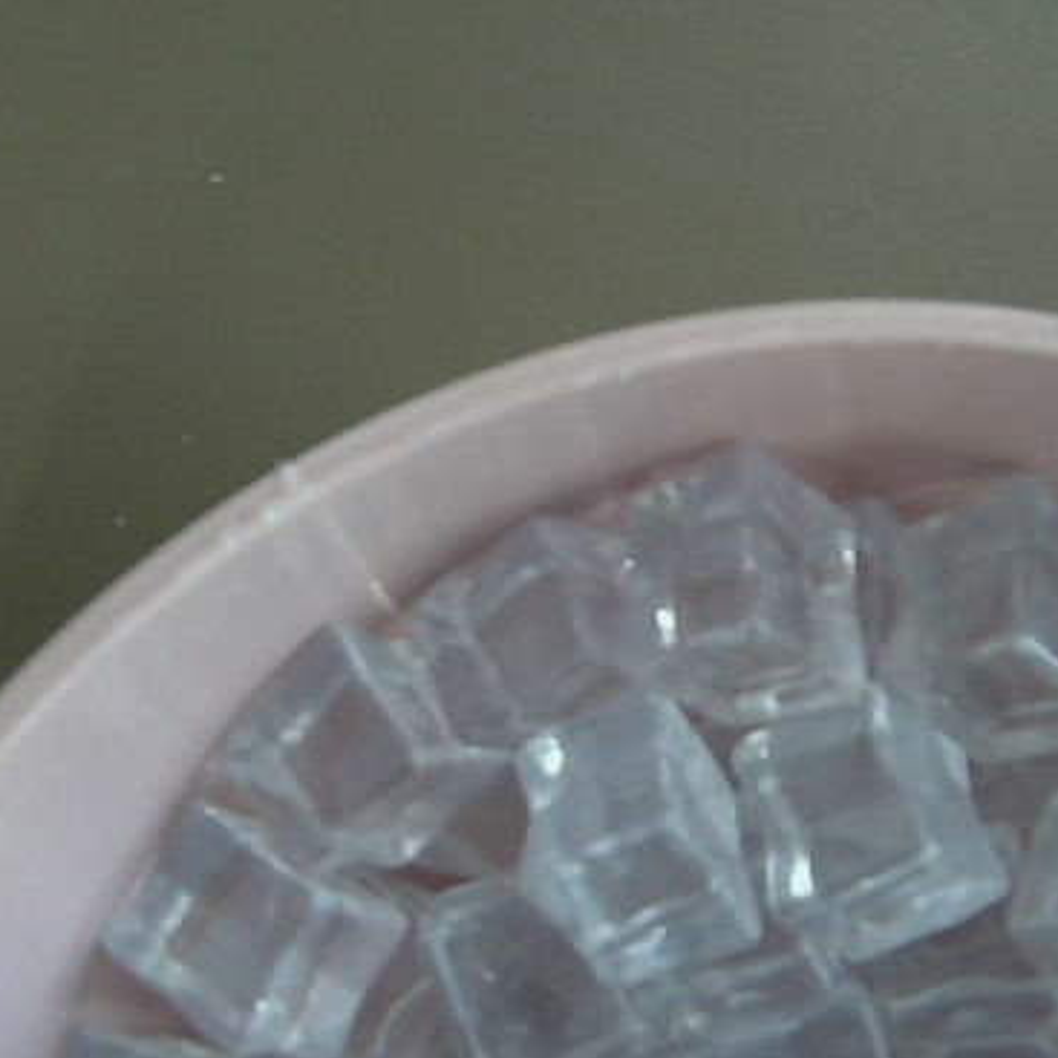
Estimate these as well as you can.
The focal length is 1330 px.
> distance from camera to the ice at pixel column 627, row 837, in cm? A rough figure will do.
15 centimetres
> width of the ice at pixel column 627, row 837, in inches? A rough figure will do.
1 inch
